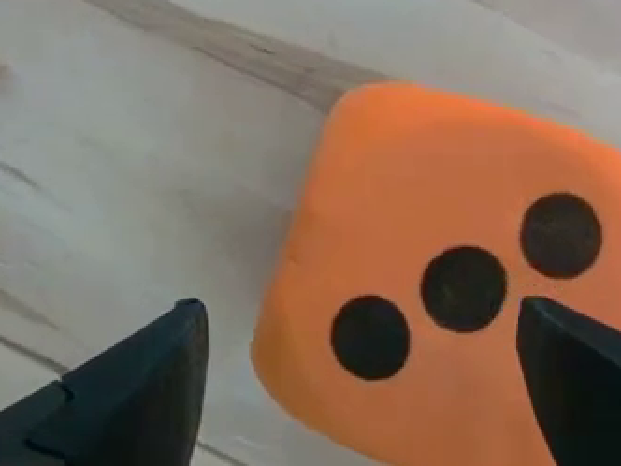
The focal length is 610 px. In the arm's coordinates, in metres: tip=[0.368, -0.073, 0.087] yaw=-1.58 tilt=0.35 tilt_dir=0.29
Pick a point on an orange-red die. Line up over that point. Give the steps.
Orange-red die: pixel (464, 281)
Going straight down, the gripper lands at: (381, 318)
Error right in the picture ≈ 0.017 m
Error up in the picture ≈ 0.008 m
Picture right, in the arm's axes = (cos(yaw), sin(yaw)) = (cos(-1.58), sin(-1.58)) = (-0.009, -1.000)
Picture up, in the arm's axes = (-sin(yaw), cos(yaw)) = (1.000, -0.009)
Move = error right × picture right + error up × picture up = 0.017 × (-0.009, -1.000) + 0.008 × (1.000, -0.009) = (0.008, -0.017) m
New position = tip + move = (0.368, -0.073) + (0.008, -0.017) = (0.376, -0.090) m
Distance to move = √(0.008² + (-0.017)²) = 0.019 m
Lined up to begin with (within 0.02 m)? 0.019 < 0.02, so yes
